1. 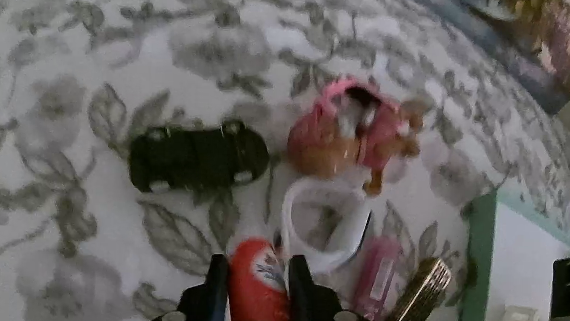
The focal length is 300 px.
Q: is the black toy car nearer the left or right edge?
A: left
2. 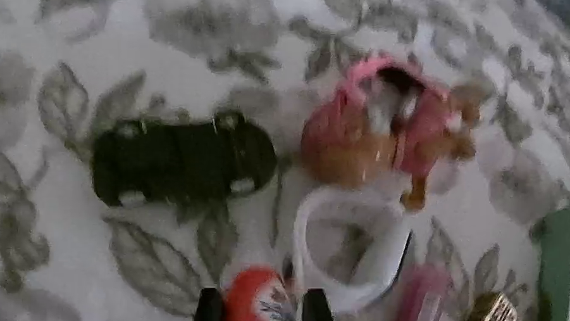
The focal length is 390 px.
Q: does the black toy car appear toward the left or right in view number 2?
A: left
